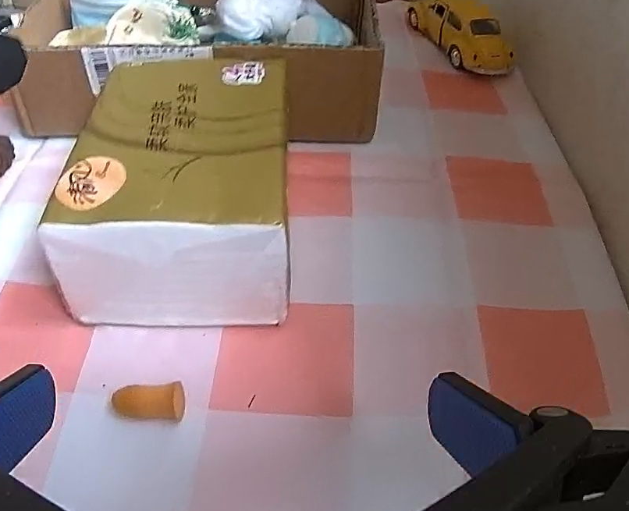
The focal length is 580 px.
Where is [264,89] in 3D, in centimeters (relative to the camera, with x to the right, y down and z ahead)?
(-2.3, -7.9, 26.9)

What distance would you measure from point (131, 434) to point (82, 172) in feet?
0.349

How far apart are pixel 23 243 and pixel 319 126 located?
178 millimetres

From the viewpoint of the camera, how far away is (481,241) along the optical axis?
28.6 cm

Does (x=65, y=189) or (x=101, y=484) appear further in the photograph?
(x=65, y=189)

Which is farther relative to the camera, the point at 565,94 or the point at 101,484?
the point at 565,94

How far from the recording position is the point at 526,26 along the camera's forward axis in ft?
1.339

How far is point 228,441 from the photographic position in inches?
8.17

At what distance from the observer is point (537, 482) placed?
7.1cm

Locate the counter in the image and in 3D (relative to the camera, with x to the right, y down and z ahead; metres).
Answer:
[499, 251], at (0.093, -0.002, 0.282)

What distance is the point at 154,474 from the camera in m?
0.196

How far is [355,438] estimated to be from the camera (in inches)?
8.26

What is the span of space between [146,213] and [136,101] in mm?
82

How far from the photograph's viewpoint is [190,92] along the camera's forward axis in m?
0.264

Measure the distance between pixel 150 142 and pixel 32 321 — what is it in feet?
0.323

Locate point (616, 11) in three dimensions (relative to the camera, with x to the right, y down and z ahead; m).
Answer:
(0.172, -0.132, 0.272)

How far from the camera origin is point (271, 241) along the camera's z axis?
0.688 feet

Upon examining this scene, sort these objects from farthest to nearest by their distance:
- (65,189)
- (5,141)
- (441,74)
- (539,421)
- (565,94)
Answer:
(441,74)
(565,94)
(5,141)
(65,189)
(539,421)

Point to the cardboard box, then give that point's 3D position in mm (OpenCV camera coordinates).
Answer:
(342, 111), at (17, -82, 325)
